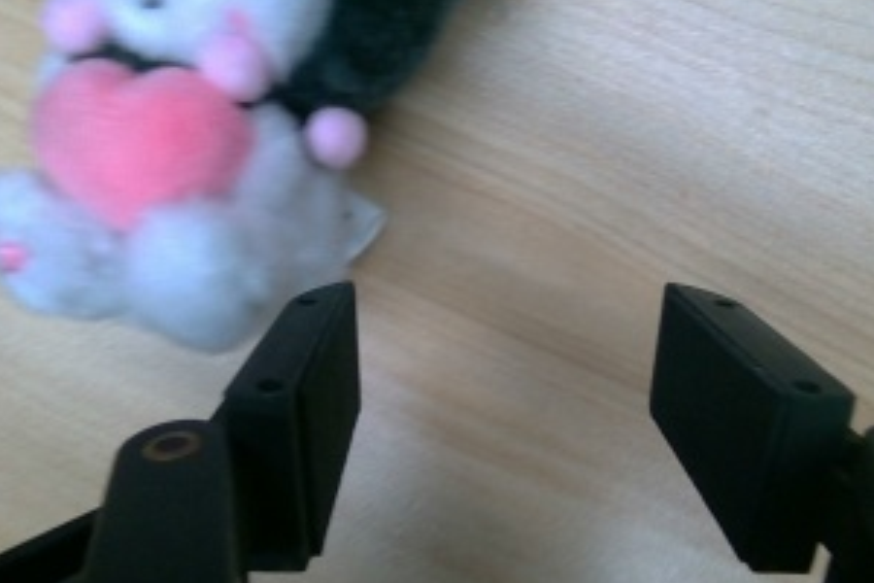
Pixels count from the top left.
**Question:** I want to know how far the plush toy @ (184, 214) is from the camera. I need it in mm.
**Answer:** 93mm

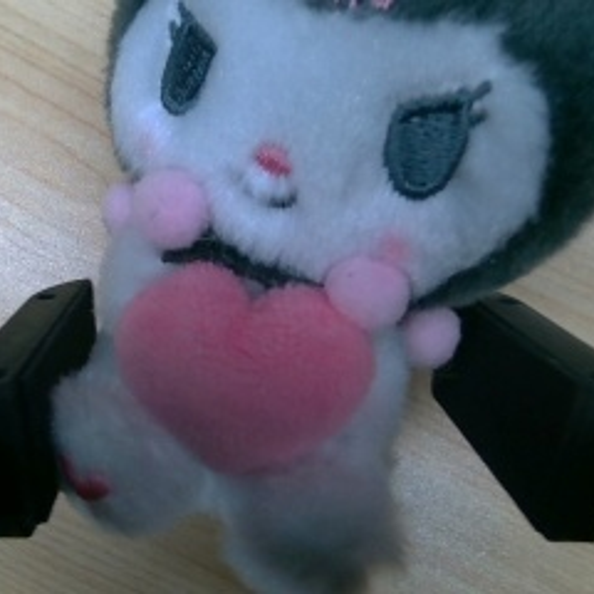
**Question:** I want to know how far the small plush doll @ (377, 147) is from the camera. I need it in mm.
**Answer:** 54mm

